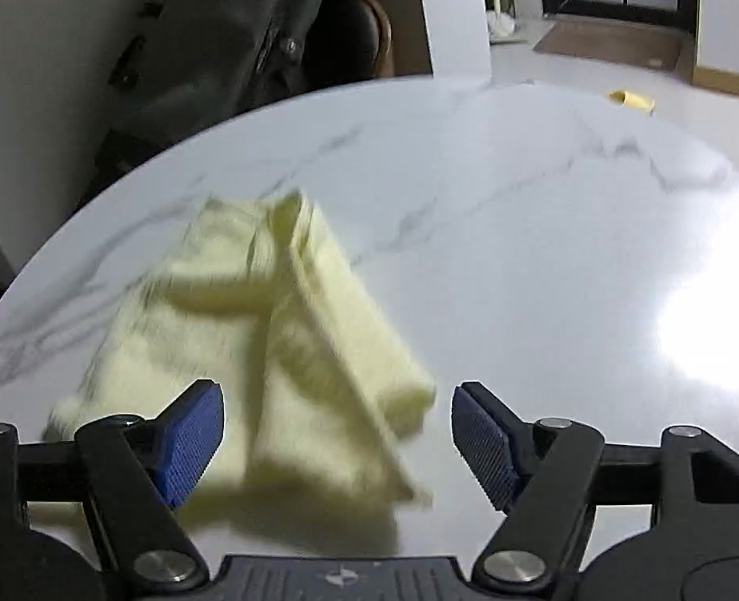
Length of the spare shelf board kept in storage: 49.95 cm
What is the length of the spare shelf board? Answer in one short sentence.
The spare shelf board is 49.95 cm long.
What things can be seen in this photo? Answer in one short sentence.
There is a pale yellow cloth on a round white marble-patterned table, a black gripper with blue pads, a dark jacket or bag on a chair, a small yellow object and a brown doormat.
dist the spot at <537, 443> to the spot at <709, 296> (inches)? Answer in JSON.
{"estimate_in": 9.6}
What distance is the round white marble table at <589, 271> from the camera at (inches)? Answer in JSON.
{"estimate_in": 12.6}
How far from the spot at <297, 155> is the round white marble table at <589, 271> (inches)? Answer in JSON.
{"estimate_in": 10.0}
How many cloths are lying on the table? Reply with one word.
One
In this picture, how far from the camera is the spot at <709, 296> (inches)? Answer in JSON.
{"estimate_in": 11.4}
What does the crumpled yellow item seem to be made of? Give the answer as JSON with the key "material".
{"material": "fabric"}
